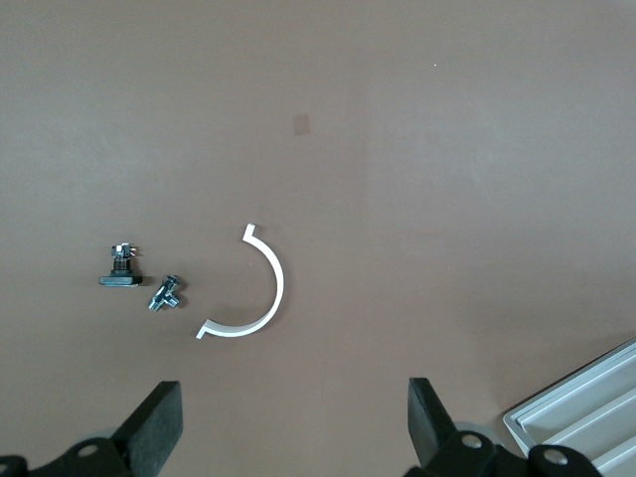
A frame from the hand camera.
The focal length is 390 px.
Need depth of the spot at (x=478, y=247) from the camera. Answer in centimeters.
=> 59.3
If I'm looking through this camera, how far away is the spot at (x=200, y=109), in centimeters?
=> 56.6
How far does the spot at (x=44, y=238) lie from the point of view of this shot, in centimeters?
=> 58.7
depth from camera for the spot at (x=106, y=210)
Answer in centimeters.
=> 58.3
